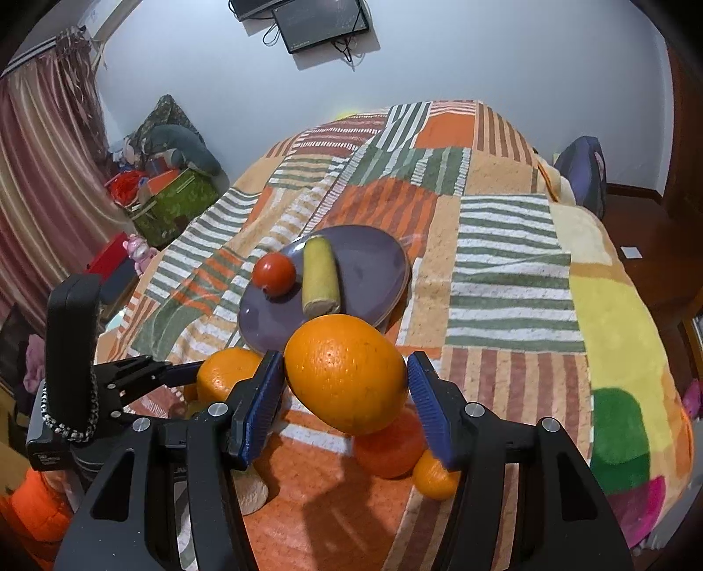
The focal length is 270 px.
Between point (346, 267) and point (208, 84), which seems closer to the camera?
point (346, 267)

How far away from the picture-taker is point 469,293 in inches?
9.02

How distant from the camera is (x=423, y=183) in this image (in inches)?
15.30

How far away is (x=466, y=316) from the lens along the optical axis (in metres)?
0.224

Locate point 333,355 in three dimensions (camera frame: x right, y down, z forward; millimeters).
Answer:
(-4, 25, 105)

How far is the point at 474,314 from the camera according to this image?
0.222 metres

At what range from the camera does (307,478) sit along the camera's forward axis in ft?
0.501

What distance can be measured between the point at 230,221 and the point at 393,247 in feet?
1.161

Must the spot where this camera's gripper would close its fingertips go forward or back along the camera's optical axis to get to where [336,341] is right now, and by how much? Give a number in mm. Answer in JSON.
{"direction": "back", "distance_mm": 21}

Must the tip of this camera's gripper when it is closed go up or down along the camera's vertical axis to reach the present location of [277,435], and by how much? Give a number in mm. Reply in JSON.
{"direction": "down", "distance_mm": 75}

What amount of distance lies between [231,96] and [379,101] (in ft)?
2.651

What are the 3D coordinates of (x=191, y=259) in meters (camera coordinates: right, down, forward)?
(-0.270, -0.057, 0.428)

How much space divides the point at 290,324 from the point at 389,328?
0.334 feet

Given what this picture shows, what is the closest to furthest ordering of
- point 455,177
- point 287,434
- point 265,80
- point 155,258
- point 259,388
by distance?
1. point 259,388
2. point 287,434
3. point 455,177
4. point 155,258
5. point 265,80

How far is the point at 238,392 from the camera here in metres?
0.085

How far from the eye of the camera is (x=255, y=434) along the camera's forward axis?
71 millimetres

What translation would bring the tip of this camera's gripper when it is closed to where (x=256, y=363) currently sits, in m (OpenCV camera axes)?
(-0.068, 0.019, 0.067)

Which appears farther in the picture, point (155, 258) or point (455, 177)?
point (155, 258)

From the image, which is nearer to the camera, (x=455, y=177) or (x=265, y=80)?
(x=455, y=177)

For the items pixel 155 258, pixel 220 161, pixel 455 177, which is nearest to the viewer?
pixel 455 177

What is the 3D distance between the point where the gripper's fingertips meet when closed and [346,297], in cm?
14.3

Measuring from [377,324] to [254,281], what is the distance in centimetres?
15.2

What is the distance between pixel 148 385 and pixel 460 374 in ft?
0.792

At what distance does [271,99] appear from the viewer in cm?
112.4

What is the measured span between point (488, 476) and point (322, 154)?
0.583 meters

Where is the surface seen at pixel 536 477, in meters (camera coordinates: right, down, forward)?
(0.051, 0.049, 0.045)

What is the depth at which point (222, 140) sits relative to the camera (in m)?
1.332
